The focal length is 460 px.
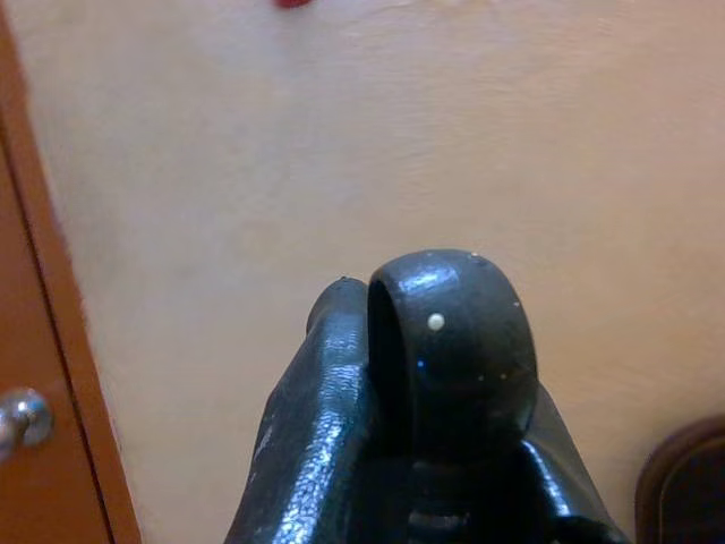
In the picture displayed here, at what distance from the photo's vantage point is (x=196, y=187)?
0.447 metres

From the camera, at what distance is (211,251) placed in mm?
449

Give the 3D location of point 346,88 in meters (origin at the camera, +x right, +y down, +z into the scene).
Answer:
(-0.016, -0.168, 0.433)

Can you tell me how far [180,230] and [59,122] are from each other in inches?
6.31

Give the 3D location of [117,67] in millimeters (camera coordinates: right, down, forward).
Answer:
(-239, -194, 445)

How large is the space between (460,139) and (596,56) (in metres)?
0.139

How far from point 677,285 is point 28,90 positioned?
65.0 cm

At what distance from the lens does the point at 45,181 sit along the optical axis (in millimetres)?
449

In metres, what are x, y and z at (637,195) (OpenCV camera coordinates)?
(0.251, -0.065, 0.417)

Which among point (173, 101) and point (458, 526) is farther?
point (173, 101)

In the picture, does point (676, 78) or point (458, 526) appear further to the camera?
point (676, 78)

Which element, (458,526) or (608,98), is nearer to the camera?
(458,526)

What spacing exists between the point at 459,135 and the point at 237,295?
0.261m

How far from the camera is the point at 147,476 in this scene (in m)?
0.489

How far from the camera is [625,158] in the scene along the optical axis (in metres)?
0.415

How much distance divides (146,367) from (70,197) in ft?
0.613

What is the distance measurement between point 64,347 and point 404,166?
0.391 meters

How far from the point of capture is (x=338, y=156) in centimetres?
43.6

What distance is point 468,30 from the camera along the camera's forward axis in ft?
1.361

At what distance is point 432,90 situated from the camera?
0.422 metres

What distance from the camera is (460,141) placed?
42.4 cm
